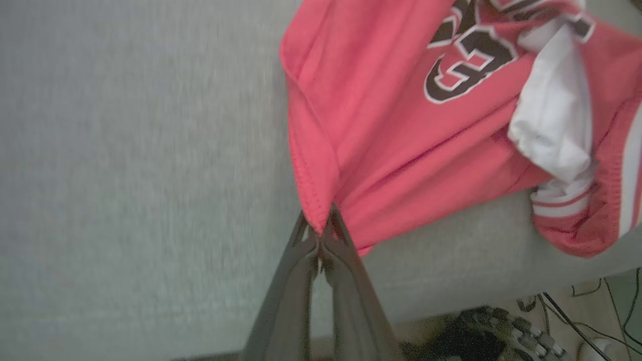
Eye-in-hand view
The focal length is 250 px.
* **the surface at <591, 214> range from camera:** 15.7 centimetres
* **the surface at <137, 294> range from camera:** 10.6 centimetres
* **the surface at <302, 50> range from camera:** 12.8 centimetres
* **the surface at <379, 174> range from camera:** 13.1 centimetres
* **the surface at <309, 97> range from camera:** 12.7 centimetres
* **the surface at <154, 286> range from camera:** 10.9 centimetres
